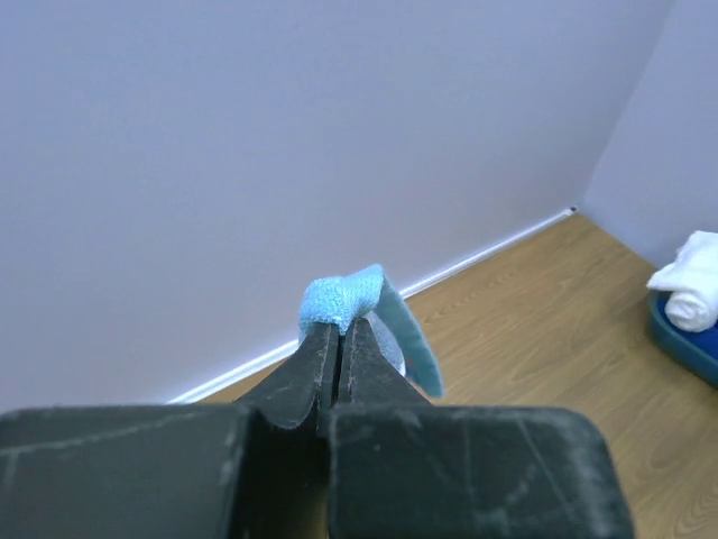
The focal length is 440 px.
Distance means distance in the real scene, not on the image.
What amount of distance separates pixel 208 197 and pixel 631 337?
0.75 meters

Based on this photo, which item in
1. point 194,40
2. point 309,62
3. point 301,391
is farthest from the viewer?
point 309,62

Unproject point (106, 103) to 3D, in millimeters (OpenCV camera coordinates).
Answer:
(-217, -145, 367)

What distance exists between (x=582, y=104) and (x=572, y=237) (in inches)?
12.05

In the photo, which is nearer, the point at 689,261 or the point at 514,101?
the point at 514,101

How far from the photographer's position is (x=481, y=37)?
0.54 m

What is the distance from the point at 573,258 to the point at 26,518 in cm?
100.6

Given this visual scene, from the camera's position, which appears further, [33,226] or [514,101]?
[514,101]

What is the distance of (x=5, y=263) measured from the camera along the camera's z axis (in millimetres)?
407

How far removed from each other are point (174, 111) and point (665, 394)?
82.1 cm

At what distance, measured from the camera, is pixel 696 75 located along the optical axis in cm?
72.5

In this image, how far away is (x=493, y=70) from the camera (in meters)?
0.59

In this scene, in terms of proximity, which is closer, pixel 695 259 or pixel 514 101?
pixel 514 101

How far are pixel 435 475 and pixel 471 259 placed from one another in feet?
2.93

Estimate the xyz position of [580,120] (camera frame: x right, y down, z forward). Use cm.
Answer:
(39.3, -27.9, 78.5)

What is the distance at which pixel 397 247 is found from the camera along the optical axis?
2.431 feet

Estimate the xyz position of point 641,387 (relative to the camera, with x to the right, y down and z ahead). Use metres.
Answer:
(0.464, 0.186, 0.723)

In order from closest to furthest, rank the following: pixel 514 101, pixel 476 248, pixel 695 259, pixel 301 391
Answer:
pixel 301 391, pixel 514 101, pixel 695 259, pixel 476 248

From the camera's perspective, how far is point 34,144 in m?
0.36

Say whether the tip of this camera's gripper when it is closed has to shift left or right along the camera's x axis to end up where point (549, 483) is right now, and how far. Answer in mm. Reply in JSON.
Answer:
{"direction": "right", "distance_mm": 19}

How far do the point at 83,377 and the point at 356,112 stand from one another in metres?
0.48

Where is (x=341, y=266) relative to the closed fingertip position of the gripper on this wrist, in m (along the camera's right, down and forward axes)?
(-0.027, -0.031, 0.547)

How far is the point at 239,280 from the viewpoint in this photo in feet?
1.95

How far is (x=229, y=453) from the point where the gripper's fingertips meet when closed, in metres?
0.11

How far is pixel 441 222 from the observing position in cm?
76.3

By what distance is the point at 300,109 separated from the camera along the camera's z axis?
0.47 meters

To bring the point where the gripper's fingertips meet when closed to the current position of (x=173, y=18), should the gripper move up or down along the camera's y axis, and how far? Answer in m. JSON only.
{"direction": "up", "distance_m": 0.225}
